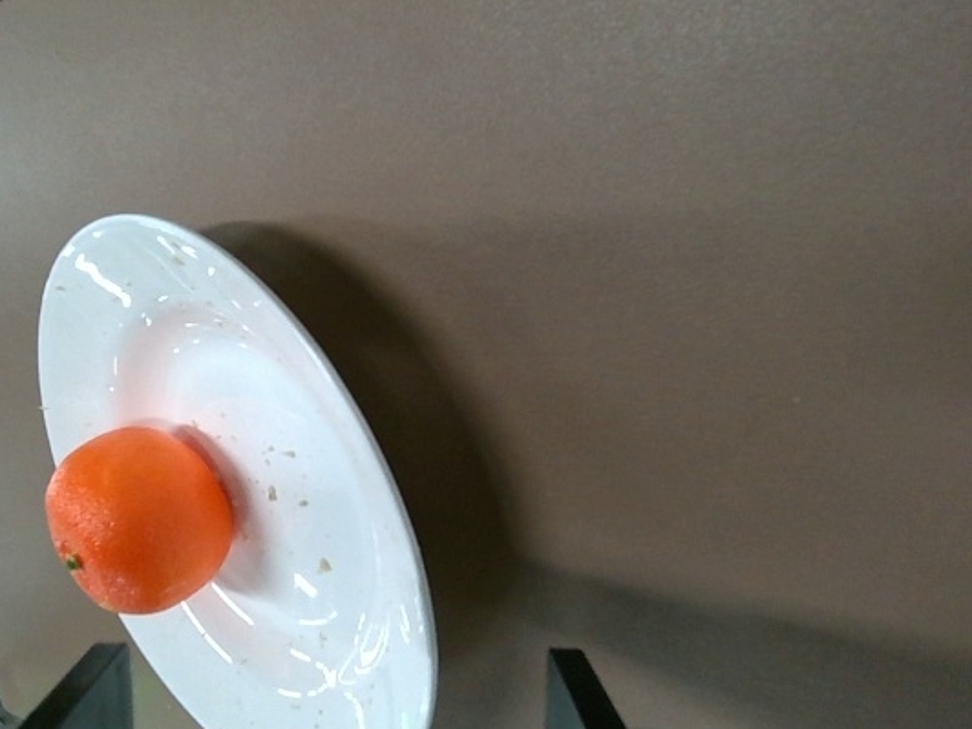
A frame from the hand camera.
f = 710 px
### is it lined up with the white plate at (300, 658) within 3 centimeters or not
(Y/N)
N

### On which side, left or right, of the fingers is the orange at (137, 505)?
left

### Tell me whether the jaws would still fall short of the white plate at (300, 658) once pushed 22 centimeters along their axis. (Y/N)
N

### Using the camera on the wrist, should the hand be nudged up or down to point right at the orange at (137, 505)?
up

### how far do the fingers have to go forward to get to the orange at (137, 505)
I need it in cm.
10 centimeters

